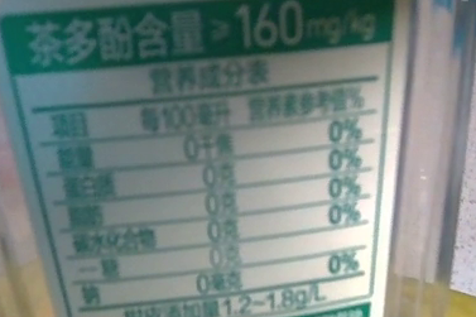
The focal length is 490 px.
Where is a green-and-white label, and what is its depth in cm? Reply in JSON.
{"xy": [206, 139], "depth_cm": 4.5}
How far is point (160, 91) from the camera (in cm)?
4.4
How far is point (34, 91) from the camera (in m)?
0.043
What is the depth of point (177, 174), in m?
0.046
